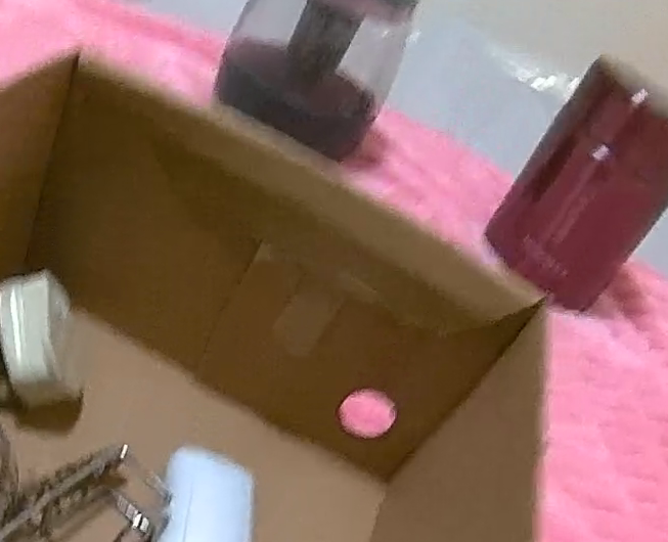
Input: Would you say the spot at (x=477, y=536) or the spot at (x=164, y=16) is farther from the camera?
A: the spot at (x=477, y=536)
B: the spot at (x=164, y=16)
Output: B
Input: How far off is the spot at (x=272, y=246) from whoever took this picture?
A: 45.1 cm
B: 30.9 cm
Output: B
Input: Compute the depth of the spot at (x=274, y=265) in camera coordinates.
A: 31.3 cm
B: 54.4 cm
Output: A
